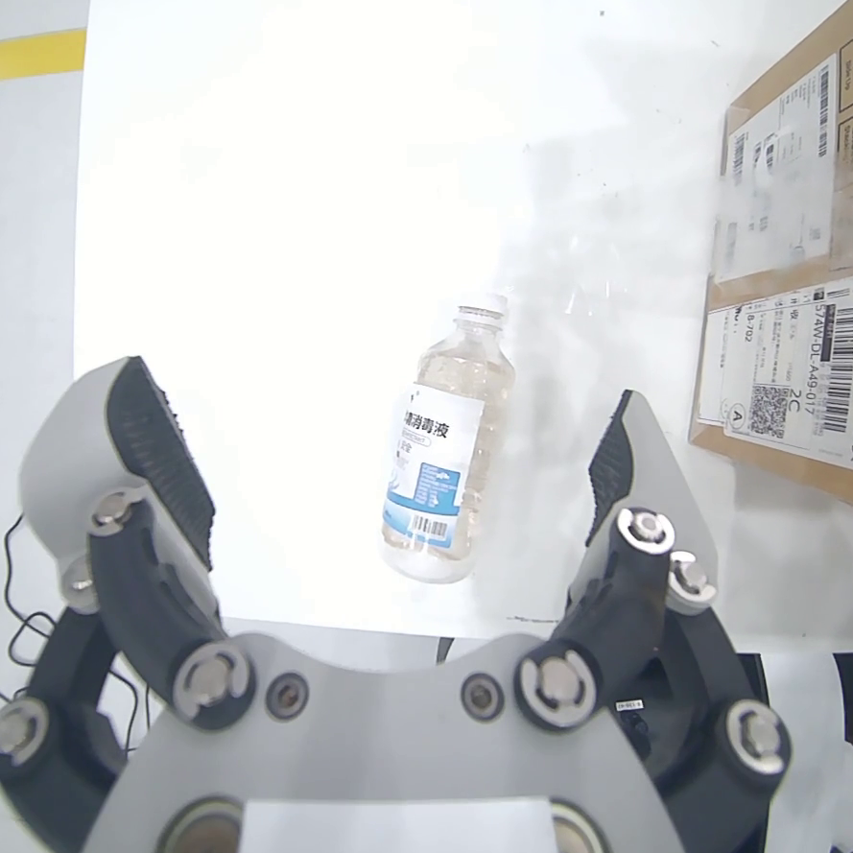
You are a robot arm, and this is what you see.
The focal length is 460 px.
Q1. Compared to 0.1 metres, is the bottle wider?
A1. No.

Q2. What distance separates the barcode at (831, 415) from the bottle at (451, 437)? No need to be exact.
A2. 0.18 metres.

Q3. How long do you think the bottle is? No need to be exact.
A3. 0.18 metres.

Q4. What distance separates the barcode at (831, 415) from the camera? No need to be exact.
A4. 0.19 metres.

